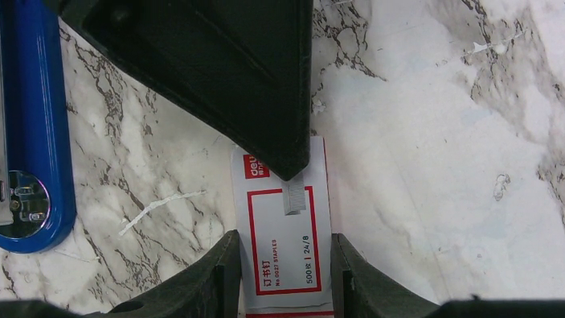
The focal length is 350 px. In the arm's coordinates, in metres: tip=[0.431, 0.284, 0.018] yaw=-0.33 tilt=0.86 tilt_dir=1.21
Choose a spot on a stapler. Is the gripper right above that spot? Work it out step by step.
Stapler: at (35, 120)
Where the gripper would land: (289, 239)
Error right in the picture ≈ -0.105 m
Error up in the picture ≈ 0.051 m
Picture right, in the arm's axes = (cos(yaw), sin(yaw)) = (cos(-0.33), sin(-0.33)) = (0.946, -0.324)
Picture up, in the arm's axes = (-sin(yaw), cos(yaw)) = (0.324, 0.946)
Move = error right · picture right + error up · picture up = -0.105 · (0.946, -0.324) + 0.051 · (0.324, 0.946) = (-0.083, 0.082) m
Target = tip + move = (0.431, 0.284) + (-0.083, 0.082) = (0.348, 0.366) m
Length of the move = √((-0.083)² + 0.082²) = 0.117 m
Lined up (within 0.02 m)? 0.117 ≥ 0.02, so no
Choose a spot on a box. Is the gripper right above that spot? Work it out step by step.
Box: at (288, 266)
Where the gripper would land: (289, 239)
Error right in the picture ≈ 0.000 m
Error up in the picture ≈ -0.010 m
Picture right, in the arm's axes = (cos(yaw), sin(yaw)) = (cos(-0.33), sin(-0.33)) = (0.946, -0.324)
Picture up, in the arm's axes = (-sin(yaw), cos(yaw)) = (0.324, 0.946)
Move = error right · picture right + error up · picture up = 0.000 · (0.946, -0.324) + (-0.010) · (0.324, 0.946) = (-0.003, -0.009) m
Target = tip + move = (0.431, 0.284) + (-0.003, -0.009) = (0.428, 0.275) m
Length of the move = √((-0.003)² + (-0.009)²) = 0.009 m
Lined up (within 0.02 m)? 0.009 < 0.02, so yes
